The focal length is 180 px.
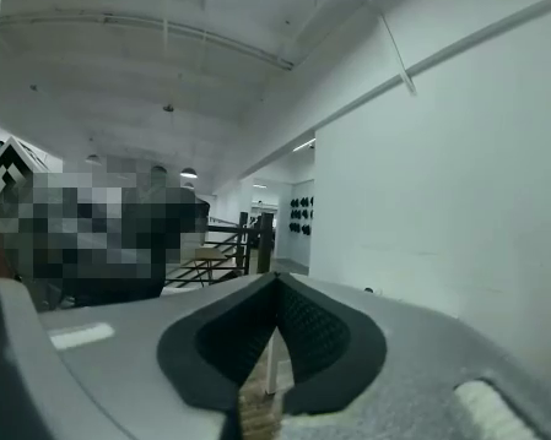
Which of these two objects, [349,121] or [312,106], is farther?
[312,106]

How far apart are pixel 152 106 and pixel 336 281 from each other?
4994mm

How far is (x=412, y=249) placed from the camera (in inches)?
34.69

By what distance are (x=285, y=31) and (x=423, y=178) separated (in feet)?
7.424

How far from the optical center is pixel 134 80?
245.4cm

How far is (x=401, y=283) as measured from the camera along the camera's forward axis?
0.923 meters

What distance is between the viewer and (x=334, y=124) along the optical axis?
1.486 metres

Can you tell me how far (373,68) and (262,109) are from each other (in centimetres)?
255.2

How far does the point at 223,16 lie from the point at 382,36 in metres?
1.773

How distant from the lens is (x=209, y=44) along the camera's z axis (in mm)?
1655

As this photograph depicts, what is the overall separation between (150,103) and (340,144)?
4442 mm

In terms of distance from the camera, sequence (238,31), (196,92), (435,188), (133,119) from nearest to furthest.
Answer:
(435,188)
(238,31)
(196,92)
(133,119)

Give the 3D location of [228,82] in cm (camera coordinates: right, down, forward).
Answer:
(-88.8, -250.6, 278.6)

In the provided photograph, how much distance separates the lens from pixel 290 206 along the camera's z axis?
17.957 ft

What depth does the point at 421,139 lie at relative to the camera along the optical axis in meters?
0.813

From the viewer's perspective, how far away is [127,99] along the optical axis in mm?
3021

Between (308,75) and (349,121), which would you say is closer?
(349,121)

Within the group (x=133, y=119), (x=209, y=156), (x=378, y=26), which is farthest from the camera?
(x=209, y=156)

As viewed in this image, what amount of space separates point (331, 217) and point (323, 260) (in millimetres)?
369

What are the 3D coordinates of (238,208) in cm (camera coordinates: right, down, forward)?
(-99.6, -28.6, 496.5)

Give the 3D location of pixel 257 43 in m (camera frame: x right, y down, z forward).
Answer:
(-0.250, -2.237, 1.716)

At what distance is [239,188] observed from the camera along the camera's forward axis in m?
4.989

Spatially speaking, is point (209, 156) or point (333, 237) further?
point (209, 156)
